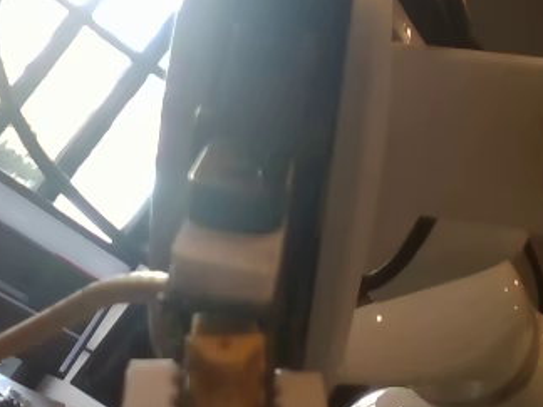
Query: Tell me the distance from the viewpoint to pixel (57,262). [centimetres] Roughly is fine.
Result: Roughly 216 centimetres.
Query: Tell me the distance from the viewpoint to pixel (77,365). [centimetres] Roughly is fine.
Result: Roughly 241 centimetres.
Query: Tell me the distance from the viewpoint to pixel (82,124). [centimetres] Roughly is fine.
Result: Roughly 288 centimetres.
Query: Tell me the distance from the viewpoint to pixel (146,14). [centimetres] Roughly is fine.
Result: Roughly 293 centimetres.
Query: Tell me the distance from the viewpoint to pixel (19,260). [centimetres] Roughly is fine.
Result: Roughly 211 centimetres.
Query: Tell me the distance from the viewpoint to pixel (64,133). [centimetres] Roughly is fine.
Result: Roughly 286 centimetres.
